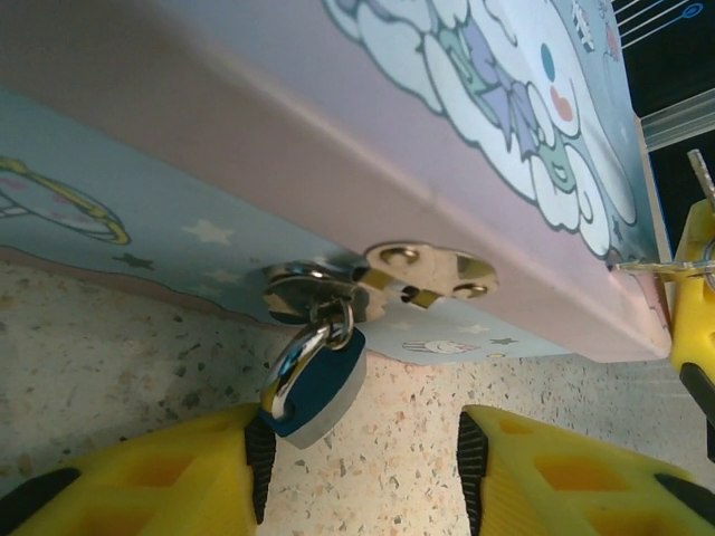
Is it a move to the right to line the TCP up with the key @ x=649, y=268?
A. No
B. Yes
B. Yes
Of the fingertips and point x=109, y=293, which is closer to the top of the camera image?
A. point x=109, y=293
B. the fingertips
A. point x=109, y=293
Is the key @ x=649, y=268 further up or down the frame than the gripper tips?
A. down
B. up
B. up
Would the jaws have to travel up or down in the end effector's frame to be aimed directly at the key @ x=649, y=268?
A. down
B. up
B. up
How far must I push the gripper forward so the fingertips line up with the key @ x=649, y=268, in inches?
0.4 inches
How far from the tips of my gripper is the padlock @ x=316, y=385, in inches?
0.9 inches
